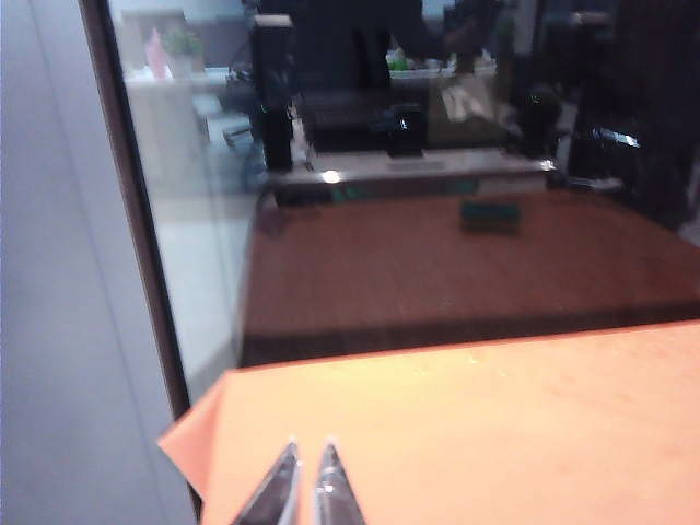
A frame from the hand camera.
Question: Next, the distance between the spot at (146, 412) and the spot at (382, 481).
A. 0.427 m
B. 0.185 m
C. 0.650 m
D. 0.281 m
Answer: D.

Question: How far is the spot at (146, 412) from me, looking through this camera?
A. 1.082 m
B. 2.212 m
C. 0.529 m
Answer: C.

Question: i need the depth for the spot at (382, 481)
A. 0.796 m
B. 0.391 m
Answer: B.

Question: Work out how far the spot at (526, 393) is from the camera's viewpoint.
A. 0.484 m
B. 0.251 m
Answer: A.

